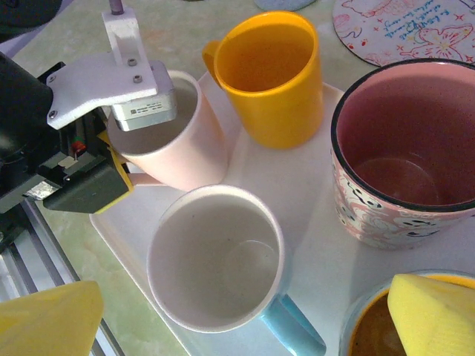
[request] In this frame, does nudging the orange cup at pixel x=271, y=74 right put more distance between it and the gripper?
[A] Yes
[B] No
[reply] [A] Yes
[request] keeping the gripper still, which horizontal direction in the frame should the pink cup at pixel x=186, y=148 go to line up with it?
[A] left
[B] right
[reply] [B] right
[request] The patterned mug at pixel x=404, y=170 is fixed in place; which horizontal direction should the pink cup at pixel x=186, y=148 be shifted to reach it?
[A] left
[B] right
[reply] [B] right
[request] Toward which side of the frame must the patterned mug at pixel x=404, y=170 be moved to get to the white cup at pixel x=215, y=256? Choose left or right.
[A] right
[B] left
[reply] [B] left
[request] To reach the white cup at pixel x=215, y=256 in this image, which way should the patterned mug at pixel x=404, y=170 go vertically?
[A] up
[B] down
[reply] [B] down
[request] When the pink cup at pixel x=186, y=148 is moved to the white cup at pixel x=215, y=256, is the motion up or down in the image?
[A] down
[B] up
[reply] [A] down
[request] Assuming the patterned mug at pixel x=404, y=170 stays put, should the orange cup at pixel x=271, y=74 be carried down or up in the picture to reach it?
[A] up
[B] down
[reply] [B] down
